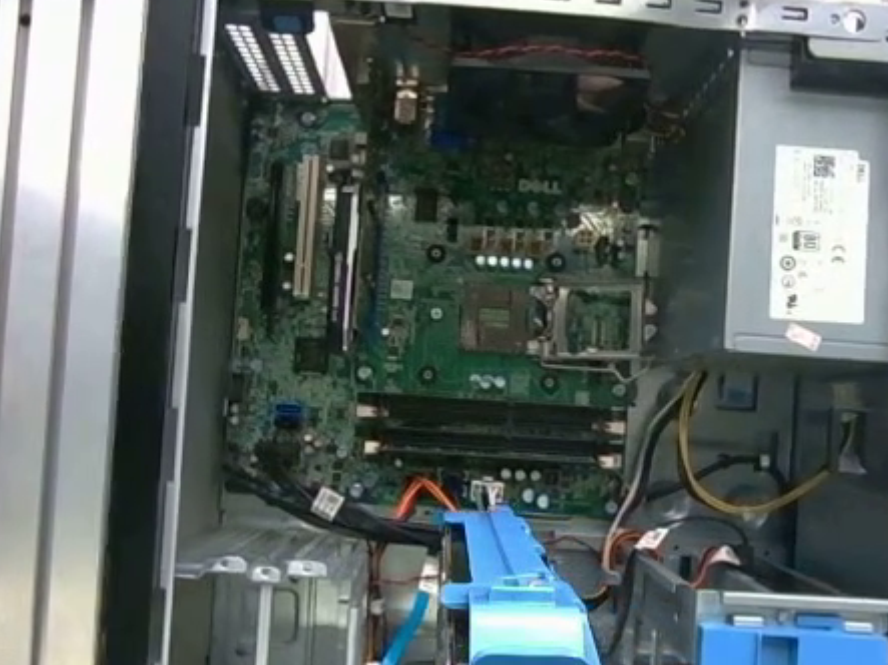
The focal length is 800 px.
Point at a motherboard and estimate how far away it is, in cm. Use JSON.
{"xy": [446, 313], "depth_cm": 48.8}
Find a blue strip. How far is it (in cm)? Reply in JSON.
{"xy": [409, 625], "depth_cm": 43.4}
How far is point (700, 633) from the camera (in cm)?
33.5
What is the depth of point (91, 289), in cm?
50.4
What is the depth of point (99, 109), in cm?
50.8
